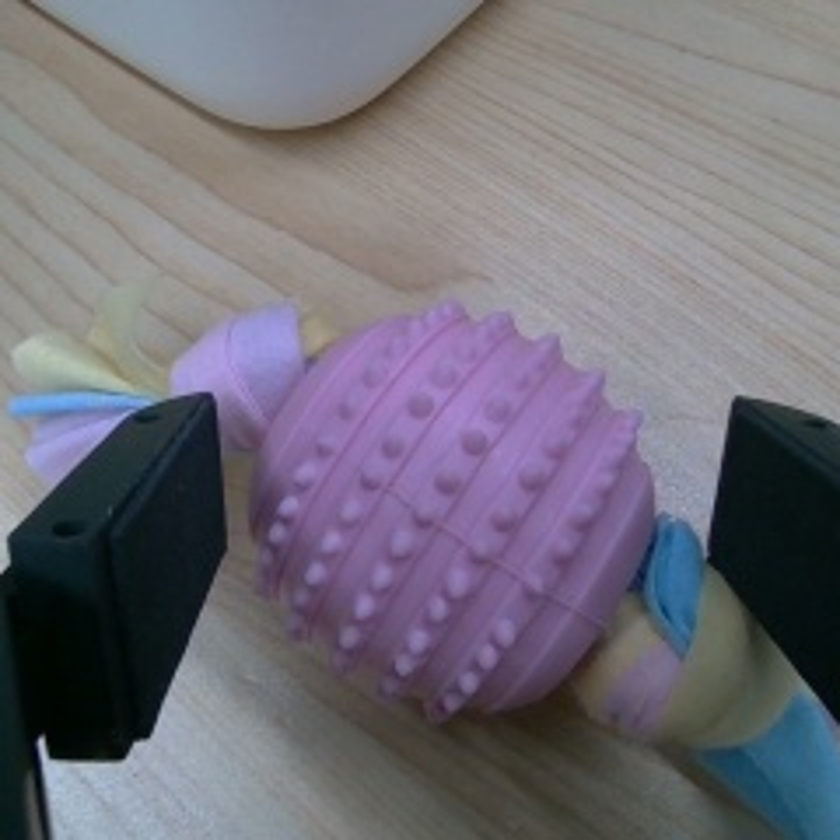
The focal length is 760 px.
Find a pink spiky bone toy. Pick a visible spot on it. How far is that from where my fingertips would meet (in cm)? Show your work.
Where the fingertips would meet: pixel (465, 464), depth ≈ 11.2 cm
Pink spiky bone toy: pixel (460, 530), depth ≈ 8.0 cm
Forward = object depth − fingertip depth = 8.0 − 11.2 = -3.2 cm
Right of the fingertips ≈ -0.3 cm
Down from the fingertips ≈ 0.5 cm
Total distance = √(forward² + right² + down²) = √((-3.2)² + (-0.3)² + 0.5²) = 3.3 cm
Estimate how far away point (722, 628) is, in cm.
8.6
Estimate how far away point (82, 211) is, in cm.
17.0
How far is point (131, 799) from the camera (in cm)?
12.4
